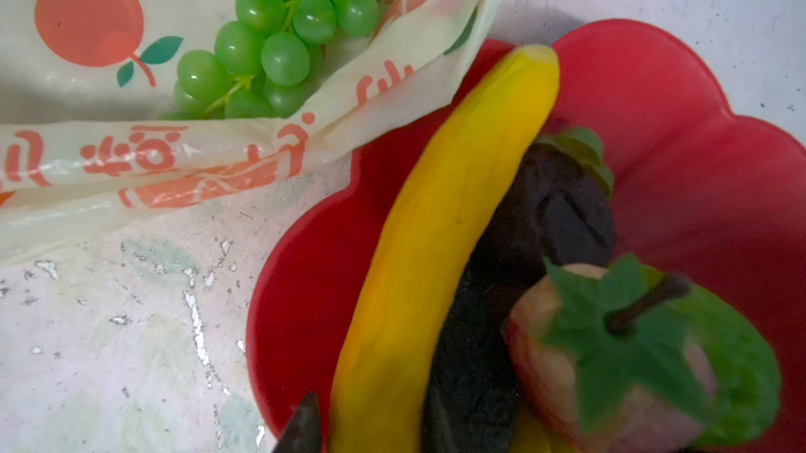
Is it true that the part of the red plate located at (726, 210) is anywhere but the left half of the image?
[A] yes [B] no
Answer:
A
Is the pixel column number of the red plate located at (726, 210) higher than that of the image's centre column?
[A] yes [B] no
Answer:
A
